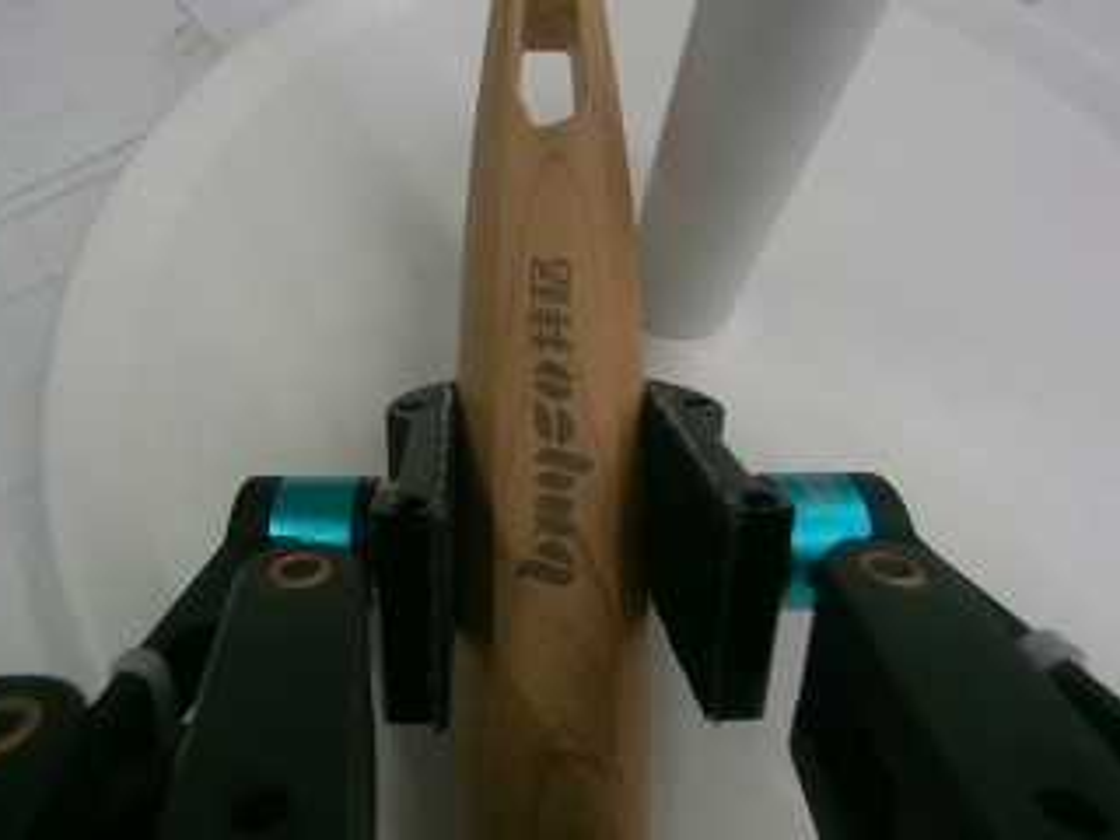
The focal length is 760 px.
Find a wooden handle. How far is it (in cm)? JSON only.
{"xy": [547, 652], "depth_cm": 7.3}
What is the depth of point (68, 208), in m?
0.154
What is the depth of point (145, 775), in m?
0.061
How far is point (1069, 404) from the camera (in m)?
0.117
